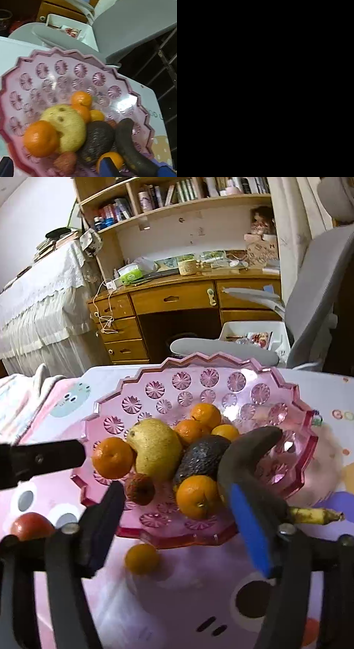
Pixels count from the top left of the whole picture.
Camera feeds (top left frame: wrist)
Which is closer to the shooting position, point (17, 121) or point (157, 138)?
point (17, 121)

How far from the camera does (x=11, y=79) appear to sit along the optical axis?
218mm

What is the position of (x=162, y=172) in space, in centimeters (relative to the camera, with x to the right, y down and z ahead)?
(10.1, 9.8, 17.1)

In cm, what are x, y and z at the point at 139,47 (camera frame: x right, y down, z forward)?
(30.8, -24.7, 90.5)

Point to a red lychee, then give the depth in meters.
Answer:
(65, 163), 0.182 meters

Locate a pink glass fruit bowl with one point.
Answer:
[55,78]

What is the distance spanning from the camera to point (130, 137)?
0.800 feet

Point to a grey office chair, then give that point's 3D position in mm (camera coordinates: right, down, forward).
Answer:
(139, 15), at (215, -298, 584)

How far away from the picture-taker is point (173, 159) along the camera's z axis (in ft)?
1.600

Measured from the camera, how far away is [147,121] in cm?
30.2

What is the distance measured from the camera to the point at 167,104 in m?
0.616

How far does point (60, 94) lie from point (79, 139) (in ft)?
0.417

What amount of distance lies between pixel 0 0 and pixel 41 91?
4.655ft

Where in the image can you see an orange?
(117, 160)

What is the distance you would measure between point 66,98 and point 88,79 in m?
0.063

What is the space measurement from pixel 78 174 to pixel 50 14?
824mm

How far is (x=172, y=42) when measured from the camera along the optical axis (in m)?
0.681

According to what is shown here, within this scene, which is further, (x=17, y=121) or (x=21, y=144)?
(x=17, y=121)

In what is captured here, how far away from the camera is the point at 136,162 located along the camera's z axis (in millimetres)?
204

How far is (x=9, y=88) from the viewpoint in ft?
0.685

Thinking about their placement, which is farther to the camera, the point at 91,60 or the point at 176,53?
the point at 176,53
